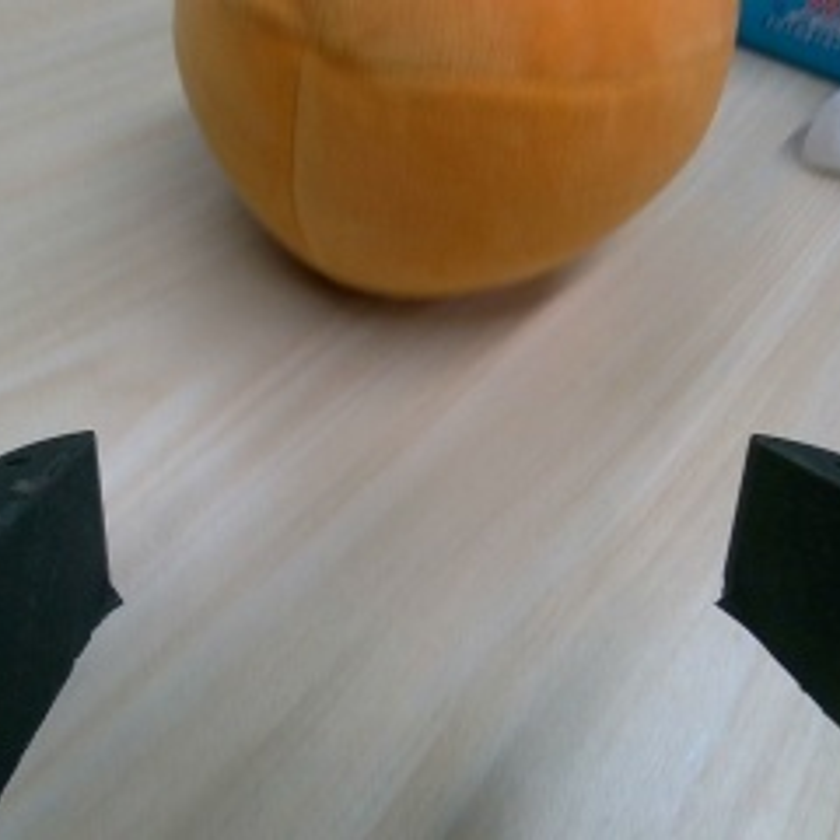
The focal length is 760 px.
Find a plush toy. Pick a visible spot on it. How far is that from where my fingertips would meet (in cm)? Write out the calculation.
Where the fingertips would meet: at (419, 464), depth ~ 11.2 cm
Plush toy: at (446, 134), depth ~ 13.6 cm
Ahead = object depth - fingertip depth = 13.6 - 11.2 = 2.4 cm
Right of the fingertips ~ 0.7 cm
Down from the fingertips ~ -5.8 cm
Straight-line distance = sqrt(ahead**2 + right**2 + down**2) = sqrt(2.4**2 + 0.7**2 + (-5.8)**2) = 6.3 cm
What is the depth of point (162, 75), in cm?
25.9
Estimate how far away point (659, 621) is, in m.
0.150
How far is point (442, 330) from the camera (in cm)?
19.4
